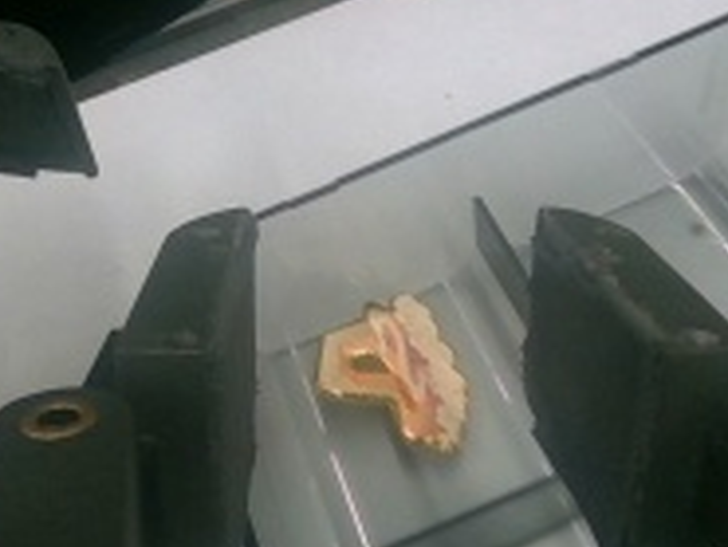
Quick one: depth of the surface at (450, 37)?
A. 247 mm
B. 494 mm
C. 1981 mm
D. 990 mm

A

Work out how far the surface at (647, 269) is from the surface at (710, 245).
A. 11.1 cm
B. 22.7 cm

A

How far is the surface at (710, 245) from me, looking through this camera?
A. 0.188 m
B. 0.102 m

A

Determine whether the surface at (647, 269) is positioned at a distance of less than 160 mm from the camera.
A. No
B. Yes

B

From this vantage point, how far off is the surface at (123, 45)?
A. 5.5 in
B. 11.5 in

B

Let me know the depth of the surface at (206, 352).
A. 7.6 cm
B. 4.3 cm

A

